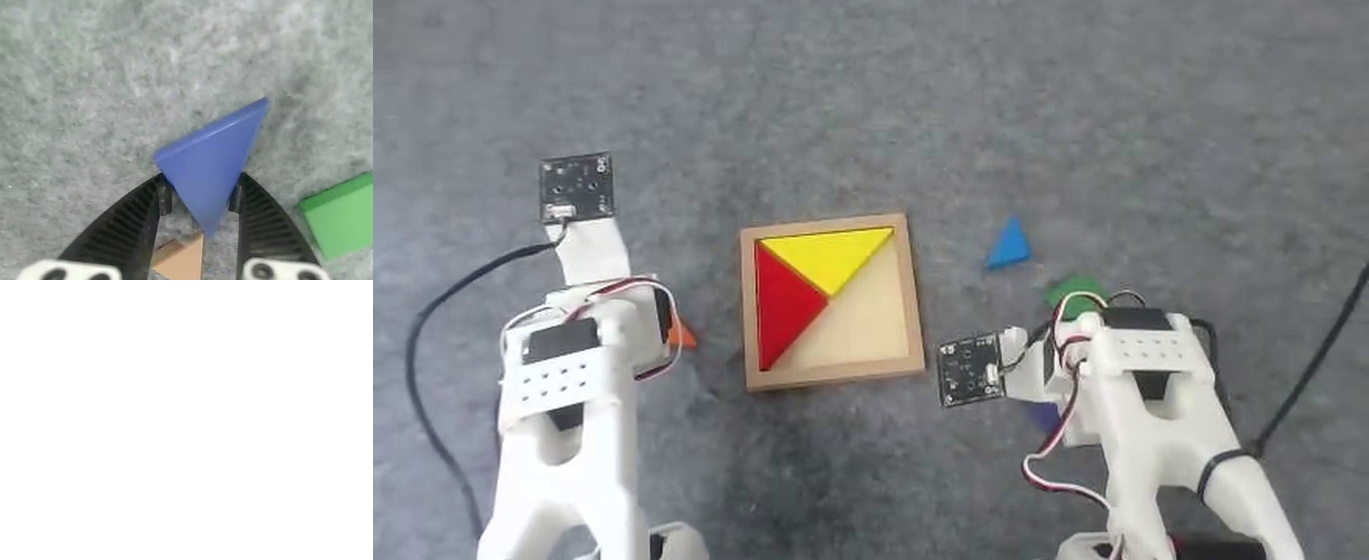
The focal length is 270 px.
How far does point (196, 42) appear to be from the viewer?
0.10 meters

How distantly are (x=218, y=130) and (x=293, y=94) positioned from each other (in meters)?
0.03

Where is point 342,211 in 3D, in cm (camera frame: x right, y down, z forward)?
(6.8, 3.1, 11.7)

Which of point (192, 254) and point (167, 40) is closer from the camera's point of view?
point (167, 40)

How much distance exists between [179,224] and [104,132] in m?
0.06

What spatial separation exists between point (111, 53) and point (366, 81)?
0.311ft

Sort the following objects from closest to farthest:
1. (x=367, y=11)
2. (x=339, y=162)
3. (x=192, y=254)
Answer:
(x=367, y=11) < (x=339, y=162) < (x=192, y=254)

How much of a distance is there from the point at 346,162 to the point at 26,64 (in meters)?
0.13

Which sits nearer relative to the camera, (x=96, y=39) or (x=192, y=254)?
(x=96, y=39)

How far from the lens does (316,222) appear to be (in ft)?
0.39

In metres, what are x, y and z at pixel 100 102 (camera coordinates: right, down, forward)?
(-0.034, -0.015, 0.106)

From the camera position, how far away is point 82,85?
10.3 cm

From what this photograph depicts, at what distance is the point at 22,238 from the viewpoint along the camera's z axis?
136mm

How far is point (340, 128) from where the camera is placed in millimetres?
108

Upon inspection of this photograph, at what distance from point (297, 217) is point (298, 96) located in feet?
0.20

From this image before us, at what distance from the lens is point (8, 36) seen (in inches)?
3.80

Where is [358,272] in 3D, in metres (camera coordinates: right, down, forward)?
(0.095, 0.073, 0.146)

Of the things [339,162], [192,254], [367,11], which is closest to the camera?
[367,11]

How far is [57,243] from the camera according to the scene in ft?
0.45

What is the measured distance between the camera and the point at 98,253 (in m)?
0.08

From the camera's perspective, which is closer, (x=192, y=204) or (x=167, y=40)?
(x=167, y=40)

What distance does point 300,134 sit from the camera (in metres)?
0.11

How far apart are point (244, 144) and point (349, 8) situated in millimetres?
60
